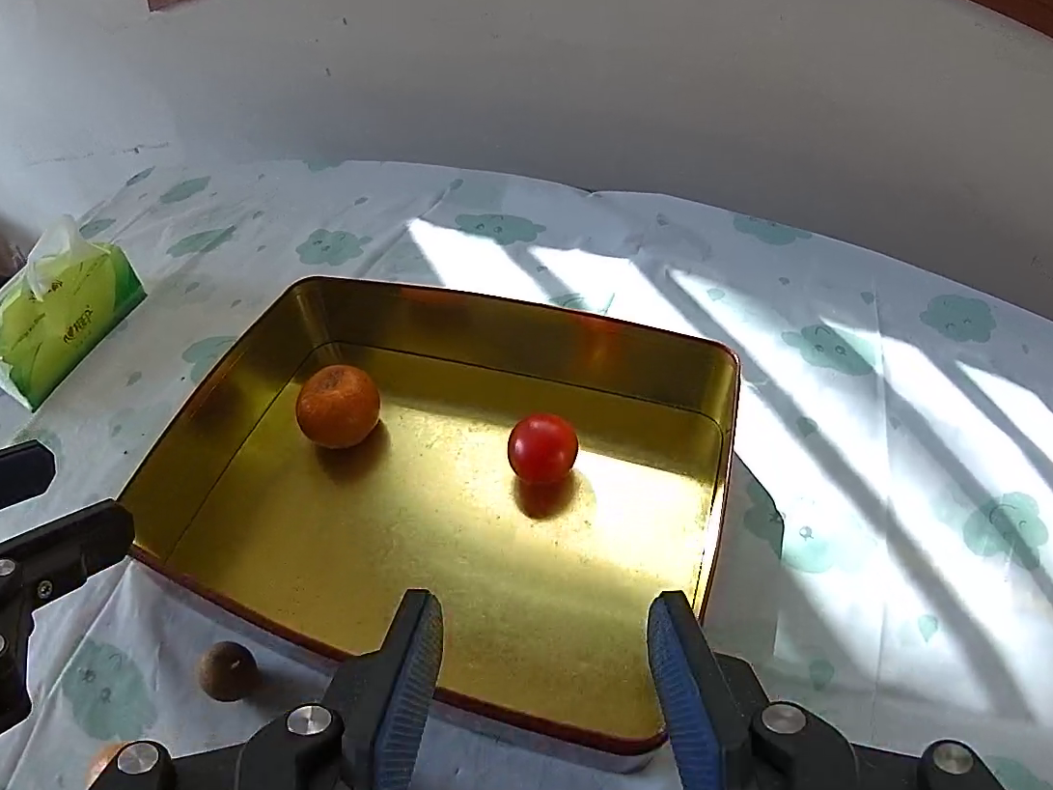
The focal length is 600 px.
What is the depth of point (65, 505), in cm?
26.6
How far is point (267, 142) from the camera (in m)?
0.691
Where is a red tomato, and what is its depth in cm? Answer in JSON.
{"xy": [543, 445], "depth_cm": 25.1}
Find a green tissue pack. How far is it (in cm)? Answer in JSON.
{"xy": [76, 288], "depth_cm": 33.3}
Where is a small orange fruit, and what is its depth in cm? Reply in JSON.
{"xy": [340, 397], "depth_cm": 26.7}
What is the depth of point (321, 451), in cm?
28.6
